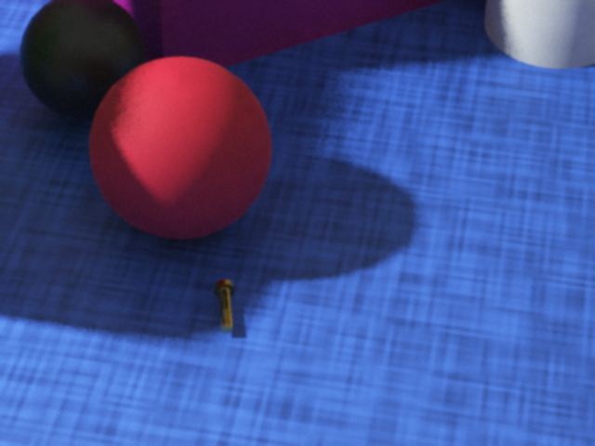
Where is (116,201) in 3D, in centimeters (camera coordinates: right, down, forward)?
(-6.4, -0.8, 53.5)

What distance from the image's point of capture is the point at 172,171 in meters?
0.519

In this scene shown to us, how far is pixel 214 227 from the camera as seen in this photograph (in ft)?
1.775

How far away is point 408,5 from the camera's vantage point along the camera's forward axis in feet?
2.194

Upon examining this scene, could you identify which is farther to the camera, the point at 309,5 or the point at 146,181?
the point at 309,5

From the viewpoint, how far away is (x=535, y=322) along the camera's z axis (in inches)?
21.10

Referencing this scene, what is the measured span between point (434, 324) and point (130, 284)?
0.111 meters

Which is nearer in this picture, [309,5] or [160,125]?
[160,125]

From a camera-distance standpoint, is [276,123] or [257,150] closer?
[257,150]

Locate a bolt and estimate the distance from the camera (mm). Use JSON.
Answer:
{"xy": [224, 295], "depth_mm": 536}

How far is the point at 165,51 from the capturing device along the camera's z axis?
2.033 ft

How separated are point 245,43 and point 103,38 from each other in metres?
0.078

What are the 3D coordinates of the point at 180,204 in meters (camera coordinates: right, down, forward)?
(-0.041, -0.006, 0.526)

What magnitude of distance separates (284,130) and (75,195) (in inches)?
3.54

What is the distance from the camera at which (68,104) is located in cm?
58.9

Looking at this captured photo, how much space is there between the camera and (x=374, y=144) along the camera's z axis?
60.5 centimetres

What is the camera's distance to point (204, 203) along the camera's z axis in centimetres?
52.7

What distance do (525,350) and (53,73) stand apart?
21.0 cm
